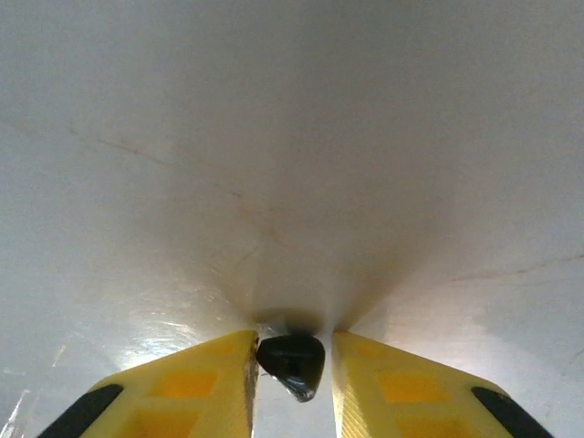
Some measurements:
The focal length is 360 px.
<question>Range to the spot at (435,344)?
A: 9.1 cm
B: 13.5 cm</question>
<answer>A: 9.1 cm</answer>
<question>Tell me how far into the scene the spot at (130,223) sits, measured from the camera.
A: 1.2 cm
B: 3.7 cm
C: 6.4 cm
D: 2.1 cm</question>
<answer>C: 6.4 cm</answer>
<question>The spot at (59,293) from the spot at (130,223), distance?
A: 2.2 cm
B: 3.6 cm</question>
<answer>B: 3.6 cm</answer>
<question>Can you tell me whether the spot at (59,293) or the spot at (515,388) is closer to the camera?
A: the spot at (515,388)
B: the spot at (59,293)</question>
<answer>B: the spot at (59,293)</answer>
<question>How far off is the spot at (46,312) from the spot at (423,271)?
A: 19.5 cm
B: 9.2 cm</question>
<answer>B: 9.2 cm</answer>
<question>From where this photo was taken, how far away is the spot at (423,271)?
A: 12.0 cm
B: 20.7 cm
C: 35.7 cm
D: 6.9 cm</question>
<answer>D: 6.9 cm</answer>
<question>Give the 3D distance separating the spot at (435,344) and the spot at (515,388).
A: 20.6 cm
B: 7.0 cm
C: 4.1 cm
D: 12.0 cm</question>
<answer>C: 4.1 cm</answer>
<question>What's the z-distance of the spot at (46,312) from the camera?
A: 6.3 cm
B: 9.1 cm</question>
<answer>B: 9.1 cm</answer>
